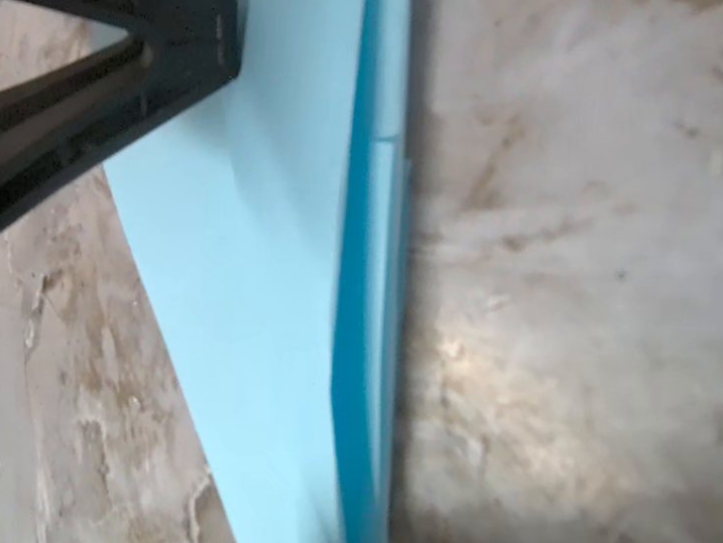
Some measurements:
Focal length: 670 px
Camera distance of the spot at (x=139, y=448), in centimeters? 14.6 cm
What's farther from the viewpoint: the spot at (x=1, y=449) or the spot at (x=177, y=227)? The spot at (x=1, y=449)
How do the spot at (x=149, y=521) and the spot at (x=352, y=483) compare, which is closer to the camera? The spot at (x=352, y=483)
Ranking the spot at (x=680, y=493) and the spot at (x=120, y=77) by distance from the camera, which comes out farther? The spot at (x=120, y=77)
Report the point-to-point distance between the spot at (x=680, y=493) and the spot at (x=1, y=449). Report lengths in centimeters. 21.1 cm
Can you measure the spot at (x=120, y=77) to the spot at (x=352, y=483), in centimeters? 6.8 cm
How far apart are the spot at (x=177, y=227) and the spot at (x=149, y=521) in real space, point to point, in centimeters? 6.2 cm
